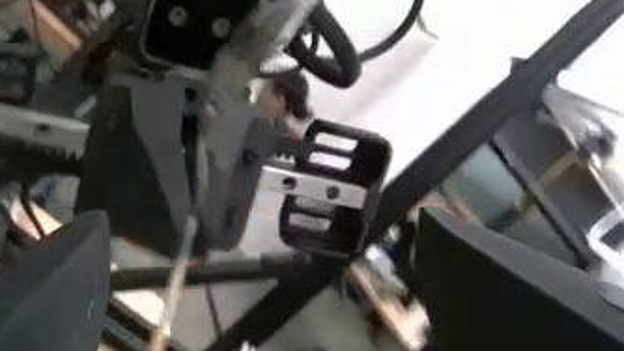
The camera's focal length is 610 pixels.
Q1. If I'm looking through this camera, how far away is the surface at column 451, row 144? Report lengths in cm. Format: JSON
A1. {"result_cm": 74.2}

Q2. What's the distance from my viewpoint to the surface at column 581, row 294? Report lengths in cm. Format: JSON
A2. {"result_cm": 7.9}

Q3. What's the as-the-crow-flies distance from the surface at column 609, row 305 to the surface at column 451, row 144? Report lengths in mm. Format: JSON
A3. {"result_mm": 678}

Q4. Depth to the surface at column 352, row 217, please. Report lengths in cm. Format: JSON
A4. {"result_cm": 28.2}

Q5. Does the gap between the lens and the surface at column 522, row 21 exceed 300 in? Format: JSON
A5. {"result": false}

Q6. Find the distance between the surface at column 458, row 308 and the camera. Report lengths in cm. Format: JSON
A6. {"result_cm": 9.8}

